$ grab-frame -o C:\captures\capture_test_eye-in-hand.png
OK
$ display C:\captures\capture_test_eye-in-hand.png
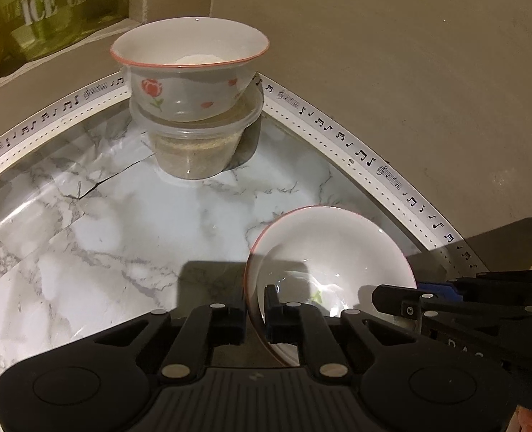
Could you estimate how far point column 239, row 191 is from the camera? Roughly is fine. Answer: roughly 25 centimeters
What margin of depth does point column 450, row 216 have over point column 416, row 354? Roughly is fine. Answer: roughly 12 centimeters
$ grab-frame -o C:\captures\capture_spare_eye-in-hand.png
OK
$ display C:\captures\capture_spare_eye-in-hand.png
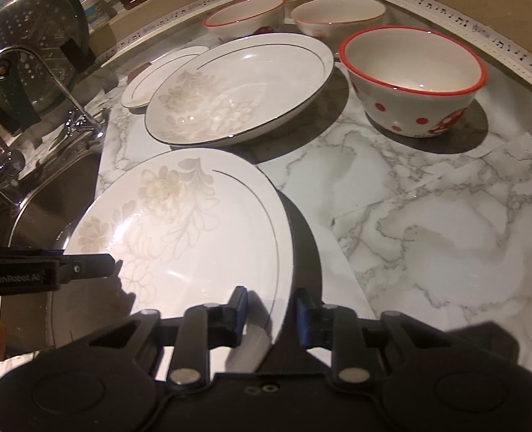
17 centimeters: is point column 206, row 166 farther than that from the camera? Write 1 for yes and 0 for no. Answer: 1
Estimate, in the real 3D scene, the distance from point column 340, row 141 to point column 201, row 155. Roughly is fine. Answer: roughly 12 centimeters
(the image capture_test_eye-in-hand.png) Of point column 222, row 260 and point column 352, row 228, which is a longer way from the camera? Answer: point column 222, row 260
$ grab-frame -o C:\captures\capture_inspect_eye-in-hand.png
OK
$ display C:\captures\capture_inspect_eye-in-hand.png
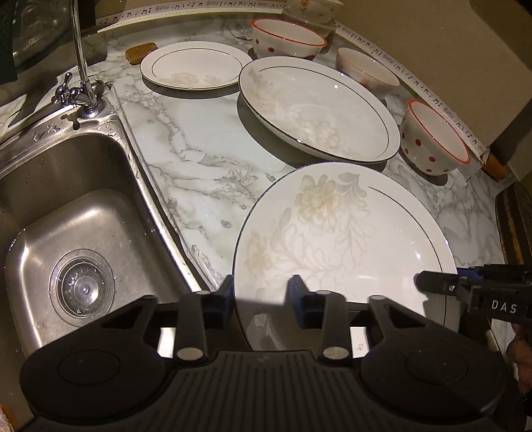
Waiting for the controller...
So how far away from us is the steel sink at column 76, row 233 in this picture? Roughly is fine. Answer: roughly 29 centimeters
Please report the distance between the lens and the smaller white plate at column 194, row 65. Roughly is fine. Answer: roughly 29 centimeters
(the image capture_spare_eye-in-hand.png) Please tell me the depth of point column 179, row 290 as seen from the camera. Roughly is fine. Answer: roughly 19 centimeters
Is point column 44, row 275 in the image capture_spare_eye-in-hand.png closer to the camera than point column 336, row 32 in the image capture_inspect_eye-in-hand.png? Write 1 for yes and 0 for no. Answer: 1
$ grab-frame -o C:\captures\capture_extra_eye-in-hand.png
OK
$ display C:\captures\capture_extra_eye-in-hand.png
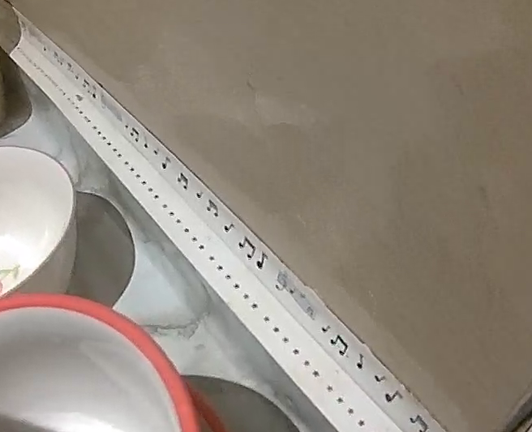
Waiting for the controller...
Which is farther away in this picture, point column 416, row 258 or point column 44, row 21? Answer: point column 44, row 21
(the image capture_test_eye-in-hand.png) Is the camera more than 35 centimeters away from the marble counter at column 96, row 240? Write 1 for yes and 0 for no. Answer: 0
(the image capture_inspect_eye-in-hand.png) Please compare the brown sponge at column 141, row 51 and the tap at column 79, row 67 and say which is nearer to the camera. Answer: the tap
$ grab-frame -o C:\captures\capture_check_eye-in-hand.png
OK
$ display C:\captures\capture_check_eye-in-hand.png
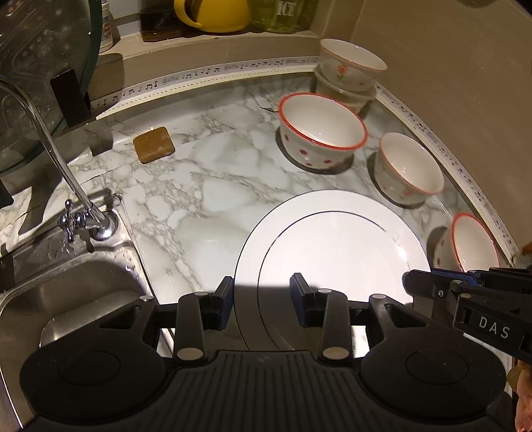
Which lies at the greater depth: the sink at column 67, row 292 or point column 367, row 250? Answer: the sink at column 67, row 292
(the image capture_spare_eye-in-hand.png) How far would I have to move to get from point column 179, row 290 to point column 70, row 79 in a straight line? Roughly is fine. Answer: roughly 51 centimeters
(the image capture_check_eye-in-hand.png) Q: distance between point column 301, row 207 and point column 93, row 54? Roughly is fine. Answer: roughly 27 centimeters
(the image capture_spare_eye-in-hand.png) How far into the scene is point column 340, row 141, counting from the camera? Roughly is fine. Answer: roughly 23 centimeters
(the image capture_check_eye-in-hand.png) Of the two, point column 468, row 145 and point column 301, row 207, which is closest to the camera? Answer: point column 301, row 207
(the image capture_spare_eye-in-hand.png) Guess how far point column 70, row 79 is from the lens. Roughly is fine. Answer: roughly 42 centimeters
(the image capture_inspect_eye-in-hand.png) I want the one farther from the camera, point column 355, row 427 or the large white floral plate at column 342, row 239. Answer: the large white floral plate at column 342, row 239
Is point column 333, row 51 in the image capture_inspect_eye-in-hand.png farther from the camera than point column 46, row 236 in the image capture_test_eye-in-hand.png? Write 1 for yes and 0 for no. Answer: 1
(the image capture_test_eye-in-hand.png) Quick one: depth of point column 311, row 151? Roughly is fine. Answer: roughly 23 centimeters
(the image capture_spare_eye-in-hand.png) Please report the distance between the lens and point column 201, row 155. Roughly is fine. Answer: roughly 22 centimeters
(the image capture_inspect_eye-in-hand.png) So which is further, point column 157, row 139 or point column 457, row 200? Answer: point column 457, row 200
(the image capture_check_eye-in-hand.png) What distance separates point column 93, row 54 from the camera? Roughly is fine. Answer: roughly 17 centimeters
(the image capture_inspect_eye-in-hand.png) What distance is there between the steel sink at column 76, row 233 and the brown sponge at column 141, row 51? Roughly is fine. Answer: roughly 29 centimeters
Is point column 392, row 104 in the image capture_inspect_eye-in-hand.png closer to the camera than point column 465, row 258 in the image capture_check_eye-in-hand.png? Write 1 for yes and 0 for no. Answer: 0
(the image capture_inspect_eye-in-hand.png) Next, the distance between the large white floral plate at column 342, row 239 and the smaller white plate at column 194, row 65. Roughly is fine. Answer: roughly 30 centimeters
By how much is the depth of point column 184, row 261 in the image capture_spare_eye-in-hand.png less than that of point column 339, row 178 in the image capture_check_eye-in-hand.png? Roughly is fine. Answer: 12 centimeters
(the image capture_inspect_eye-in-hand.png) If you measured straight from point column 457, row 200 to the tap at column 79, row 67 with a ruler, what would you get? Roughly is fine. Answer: roughly 55 centimeters
